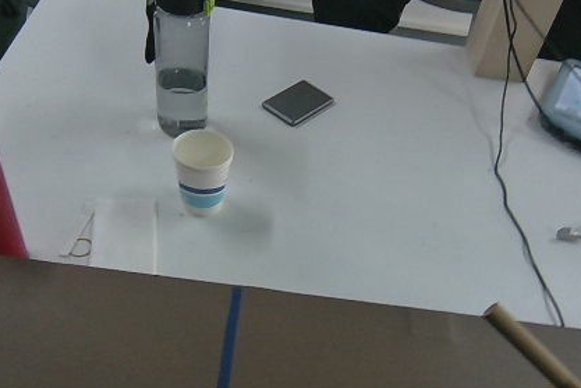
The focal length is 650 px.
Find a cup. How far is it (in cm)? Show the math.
Pixel: (204, 151)
Edges: (203, 129), (203, 215)
Size in pixels = 215 - 129 = 86 px
Actual size: about 10.9 cm
Distance = focal length * actual size / size in pixels = 650 * 10.9 / 86 = 82.4 cm
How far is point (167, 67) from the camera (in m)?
0.828
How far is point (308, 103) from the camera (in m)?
1.032
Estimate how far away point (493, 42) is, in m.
1.059
